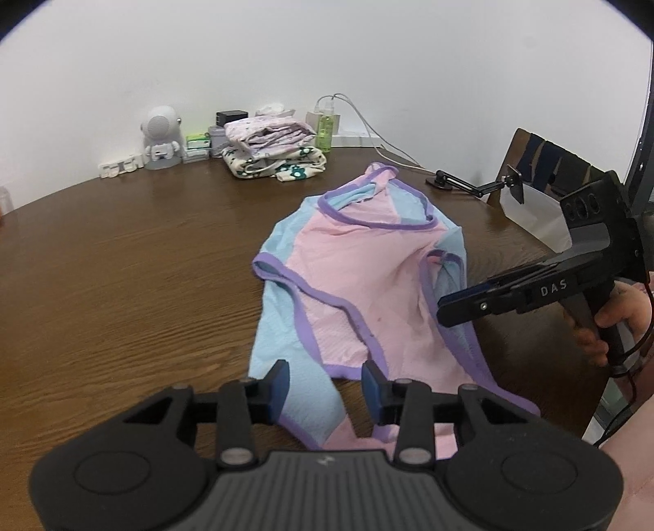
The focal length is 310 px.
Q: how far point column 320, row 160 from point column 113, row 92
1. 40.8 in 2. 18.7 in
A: 2.
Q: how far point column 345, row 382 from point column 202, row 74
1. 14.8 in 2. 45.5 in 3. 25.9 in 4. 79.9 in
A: 3.
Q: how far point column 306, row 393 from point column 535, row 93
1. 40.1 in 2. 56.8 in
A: 2.
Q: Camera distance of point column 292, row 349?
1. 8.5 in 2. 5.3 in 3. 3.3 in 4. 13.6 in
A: 1.
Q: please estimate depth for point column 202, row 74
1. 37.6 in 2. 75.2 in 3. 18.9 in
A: 3.
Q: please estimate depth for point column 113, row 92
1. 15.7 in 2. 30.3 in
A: 1.
